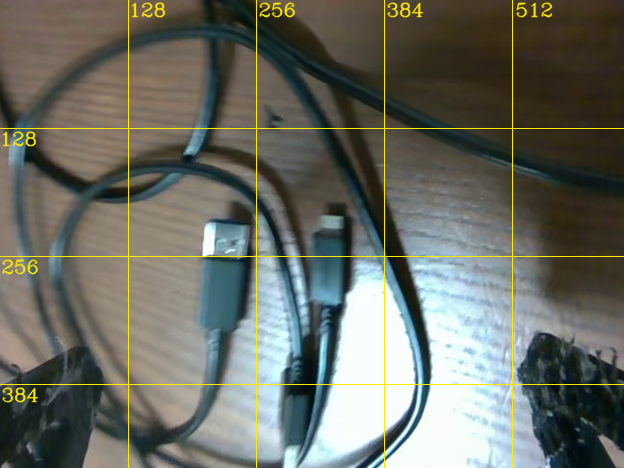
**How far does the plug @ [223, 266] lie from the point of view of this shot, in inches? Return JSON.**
{"estimate_in": 5.6}

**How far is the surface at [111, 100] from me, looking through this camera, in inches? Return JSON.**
{"estimate_in": 6.0}

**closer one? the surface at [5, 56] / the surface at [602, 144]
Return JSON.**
{"estimate": "surface at [602, 144]"}

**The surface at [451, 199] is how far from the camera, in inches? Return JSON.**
{"estimate_in": 4.6}

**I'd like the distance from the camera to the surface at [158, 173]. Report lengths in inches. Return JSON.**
{"estimate_in": 6.0}

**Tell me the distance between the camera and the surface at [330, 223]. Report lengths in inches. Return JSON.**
{"estimate_in": 5.1}

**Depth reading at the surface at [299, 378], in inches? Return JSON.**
{"estimate_in": 5.6}

